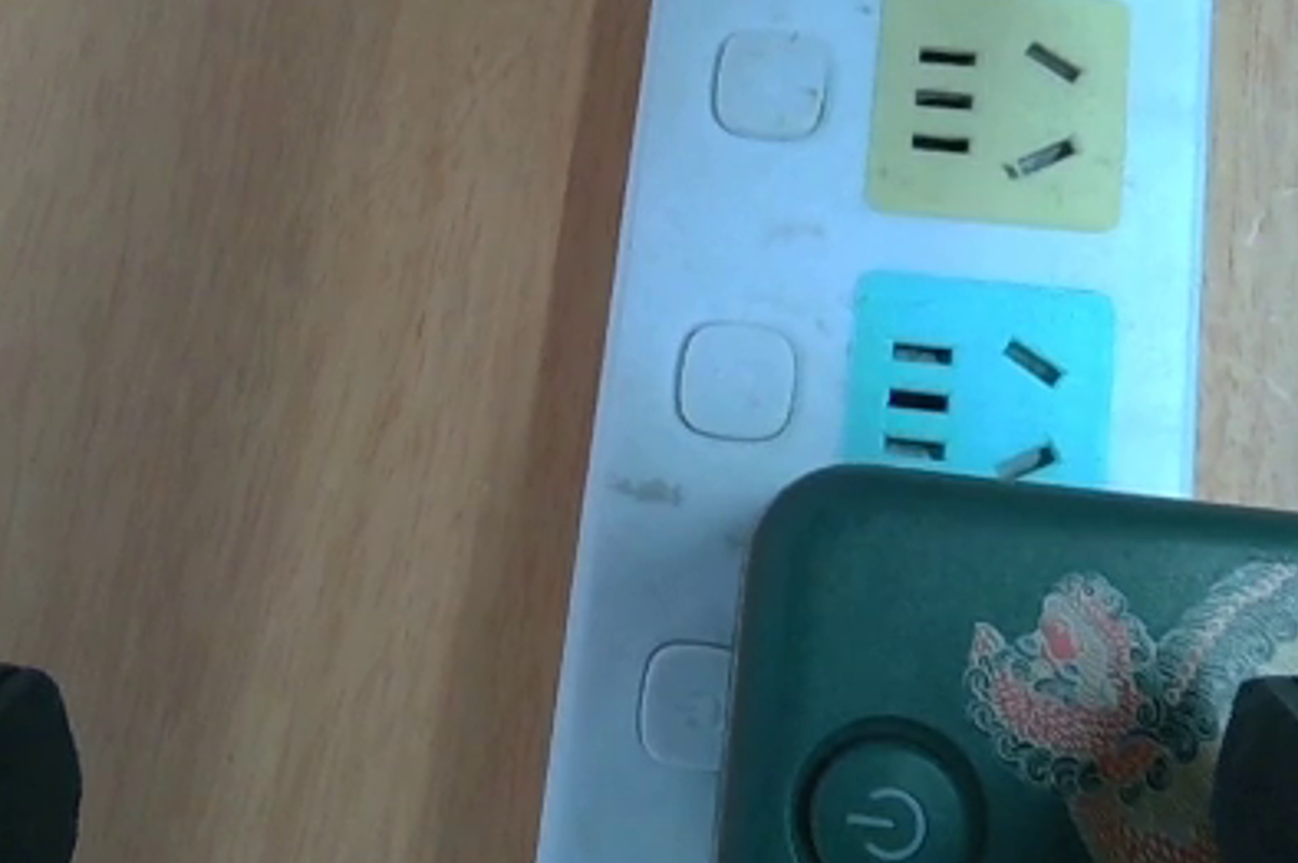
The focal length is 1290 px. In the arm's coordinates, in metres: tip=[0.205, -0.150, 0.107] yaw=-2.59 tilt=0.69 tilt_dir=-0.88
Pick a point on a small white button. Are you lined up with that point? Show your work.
Small white button: pixel (736, 370)
Spot straight below the gripper: (707, 681)
Gap right in the image: about 0.004 m
Gap up in the image: about 0.040 m
Image right, in the arm's axes = (cos(yaw), sin(yaw)) = (cos(-2.59), sin(-2.59)) = (-0.852, -0.524)
Image up, in the arm's axes = (-sin(yaw), cos(yaw)) = (0.524, -0.852)
Move = gap right * image right + gap up * image up = 0.004 * (-0.852, -0.524) + 0.040 * (0.524, -0.852) = (0.018, -0.036) m
Target = tip + move = (0.205, -0.150) + (0.018, -0.036) = (0.223, -0.186) m
Length of the move = sqrt(0.018^2 + (-0.036)^2) = 0.040 m
Lined up (within 0.02 m)? 0.040 >= 0.02, so no
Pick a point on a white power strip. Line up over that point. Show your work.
White power strip: pixel (782, 130)
Spot straight below the gripper: (707, 681)
Gap right in the image: about 0.010 m
Gap up in the image: about 0.074 m
Image right, in the arm's axes = (cos(yaw), sin(yaw)) = (cos(-2.59), sin(-2.59)) = (-0.852, -0.524)
Image up, in the arm's axes = (-sin(yaw), cos(yaw)) = (0.524, -0.852)
Move = gap right * image right + gap up * image up = 0.010 * (-0.852, -0.524) + 0.074 * (0.524, -0.852) = (0.030, -0.068) m
Target = tip + move = (0.205, -0.150) + (0.030, -0.068) = (0.235, -0.218) m
Length of the move = sqrt(0.030^2 + (-0.068)^2) = 0.074 m
Lined up to begin with (within 0.02 m)? 0.074 >= 0.02, so no
